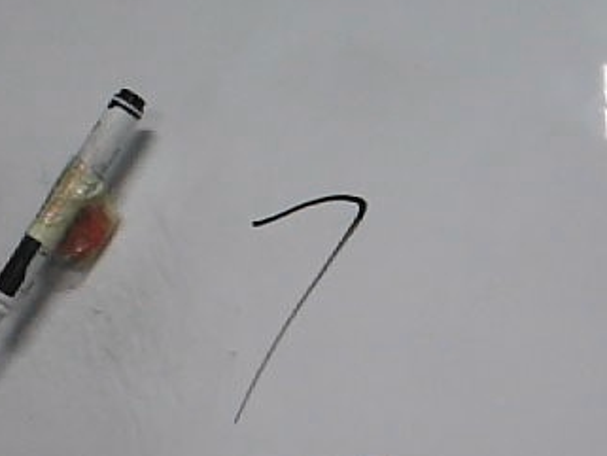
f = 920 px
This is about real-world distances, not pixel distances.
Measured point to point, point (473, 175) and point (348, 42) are 0.095 m apart.
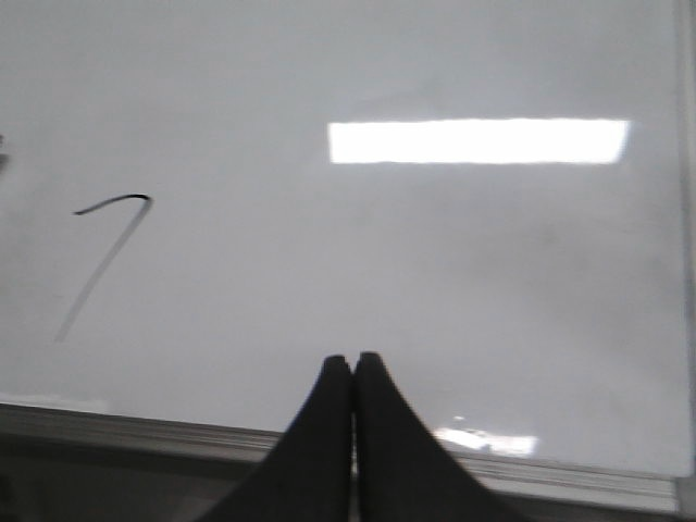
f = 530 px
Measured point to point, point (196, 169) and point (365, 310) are 0.158 m apart.
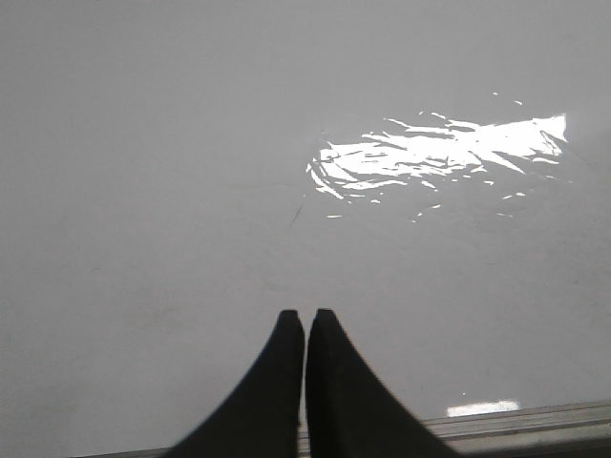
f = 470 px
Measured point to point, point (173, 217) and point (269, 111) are 0.096 m apart.
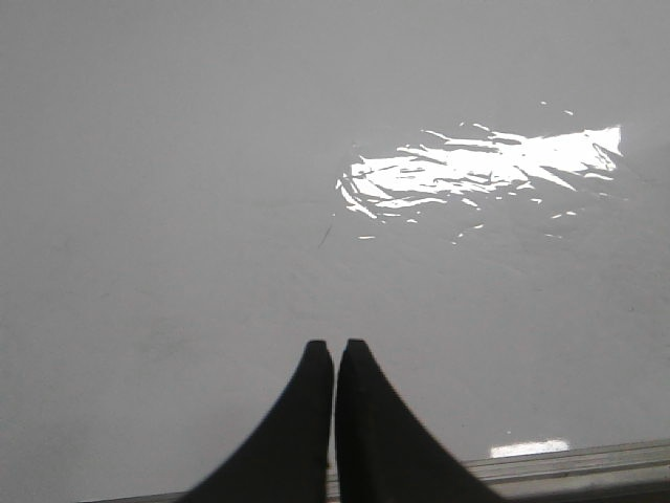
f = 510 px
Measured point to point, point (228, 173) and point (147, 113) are 0.070 m apart.
